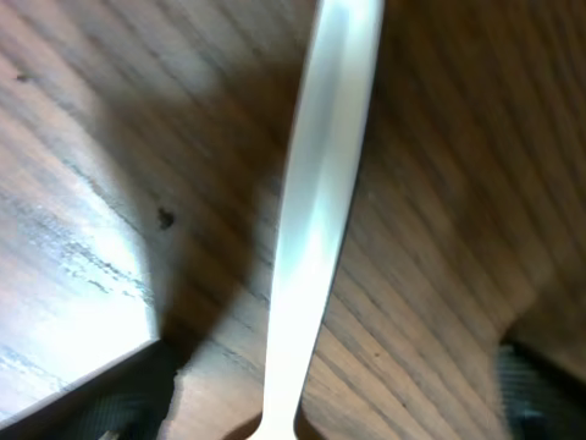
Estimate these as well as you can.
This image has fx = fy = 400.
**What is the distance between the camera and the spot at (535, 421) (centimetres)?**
7.4

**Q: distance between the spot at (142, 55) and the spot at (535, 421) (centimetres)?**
9.8

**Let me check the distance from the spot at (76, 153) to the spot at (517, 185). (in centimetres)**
8.0

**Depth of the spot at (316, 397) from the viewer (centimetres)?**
10.5

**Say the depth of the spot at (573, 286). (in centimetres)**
8.0

